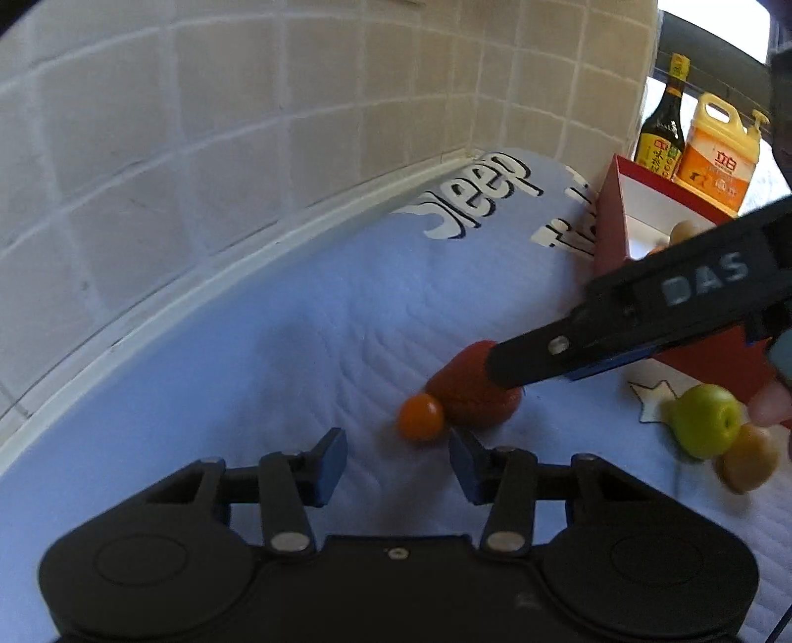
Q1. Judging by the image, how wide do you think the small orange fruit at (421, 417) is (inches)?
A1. 0.9

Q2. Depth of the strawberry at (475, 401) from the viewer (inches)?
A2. 6.2

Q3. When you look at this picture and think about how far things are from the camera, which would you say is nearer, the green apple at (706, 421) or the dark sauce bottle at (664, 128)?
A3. green apple

